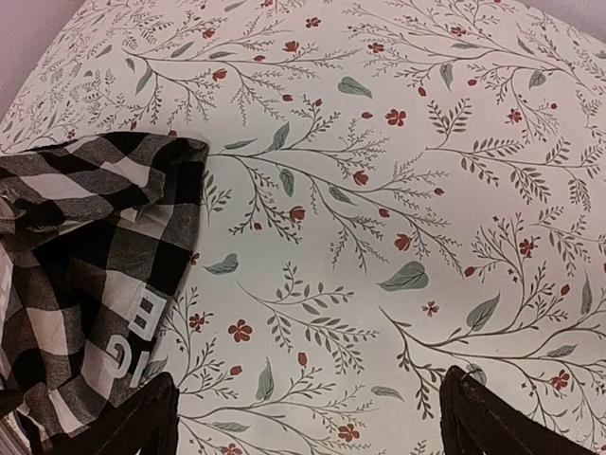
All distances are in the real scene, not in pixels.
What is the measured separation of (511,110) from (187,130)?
0.29m

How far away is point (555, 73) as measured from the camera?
22.7cm

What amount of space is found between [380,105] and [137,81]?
264mm

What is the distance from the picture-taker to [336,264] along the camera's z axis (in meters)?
0.22

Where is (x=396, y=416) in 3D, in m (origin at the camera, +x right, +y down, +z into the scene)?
(0.061, 0.128, 0.185)

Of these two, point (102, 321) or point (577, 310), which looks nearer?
point (577, 310)

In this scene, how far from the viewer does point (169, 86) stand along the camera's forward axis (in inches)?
11.43

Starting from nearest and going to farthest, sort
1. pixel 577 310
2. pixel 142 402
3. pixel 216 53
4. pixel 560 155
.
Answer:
1. pixel 142 402
2. pixel 577 310
3. pixel 560 155
4. pixel 216 53

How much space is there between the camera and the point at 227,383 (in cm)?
20.9

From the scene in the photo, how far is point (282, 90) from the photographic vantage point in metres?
0.26

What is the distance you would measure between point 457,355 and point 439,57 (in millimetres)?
249

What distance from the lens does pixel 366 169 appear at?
0.23m

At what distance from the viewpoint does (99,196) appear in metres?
0.19

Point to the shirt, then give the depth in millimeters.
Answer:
(85, 246), 218 millimeters

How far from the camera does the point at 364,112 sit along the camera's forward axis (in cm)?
24.5

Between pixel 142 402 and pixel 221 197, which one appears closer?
pixel 142 402

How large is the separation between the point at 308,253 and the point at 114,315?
0.16 metres

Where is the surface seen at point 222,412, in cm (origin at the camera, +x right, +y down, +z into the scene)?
(-6.0, 13.6, 20.4)
